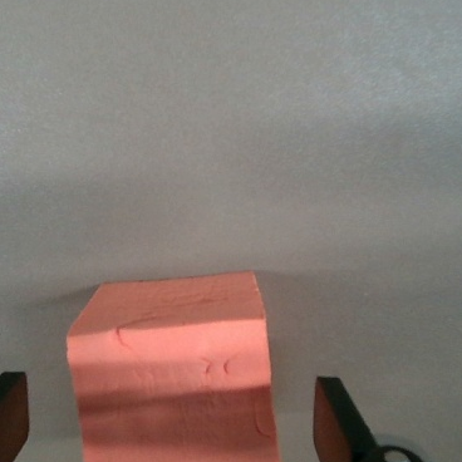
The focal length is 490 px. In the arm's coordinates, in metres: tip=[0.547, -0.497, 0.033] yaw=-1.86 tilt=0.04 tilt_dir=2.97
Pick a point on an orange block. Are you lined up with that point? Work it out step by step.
Orange block: pixel (175, 404)
Where the gripper would land: (171, 404)
Offset right in the picture ≈ 0.002 m
Offset up in the picture ≈ 0.011 m
Picture right, in the arm's axes = (cos(yaw), sin(yaw)) = (cos(-1.86), sin(-1.86)) = (-0.285, -0.958)
Picture up, in the arm's axes = (-sin(yaw), cos(yaw)) = (0.958, -0.285)
Move = offset right * picture right + offset up * picture up = 0.002 * (-0.285, -0.958) + 0.011 * (0.958, -0.285) = (0.010, -0.005) m
Target = tip + move = (0.547, -0.497) + (0.010, -0.005) = (0.557, -0.502) m
Length of the move = sqrt(0.010^2 + (-0.005)^2) = 0.011 m
Lined up (within 0.02 m)? 0.011 < 0.02, so yes
